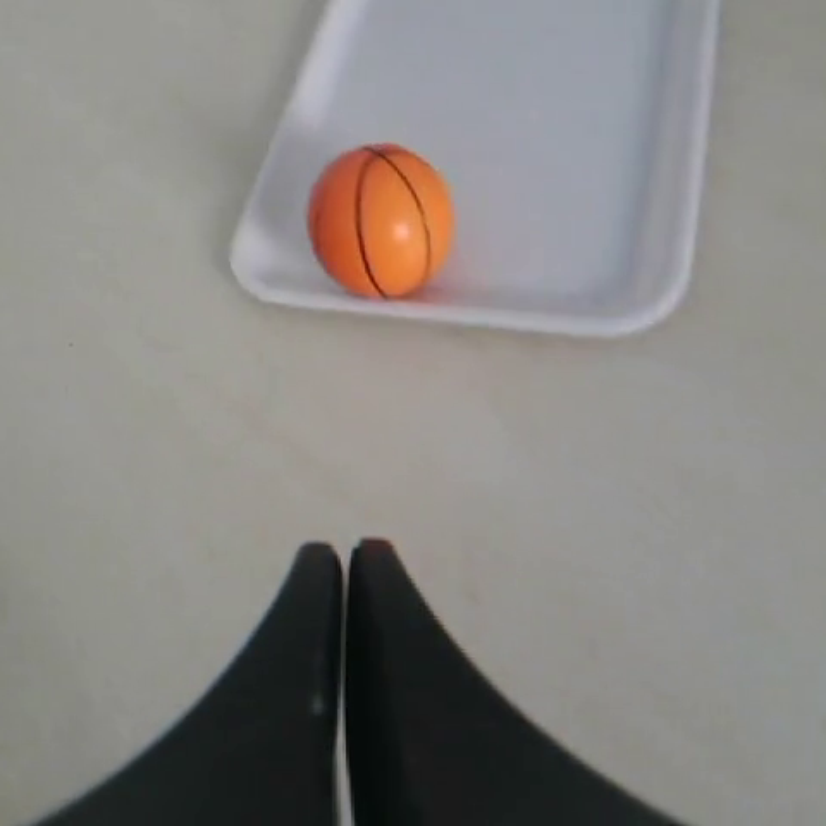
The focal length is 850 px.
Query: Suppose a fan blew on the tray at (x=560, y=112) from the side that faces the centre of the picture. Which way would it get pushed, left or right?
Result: right
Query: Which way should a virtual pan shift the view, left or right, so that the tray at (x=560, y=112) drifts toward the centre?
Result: right
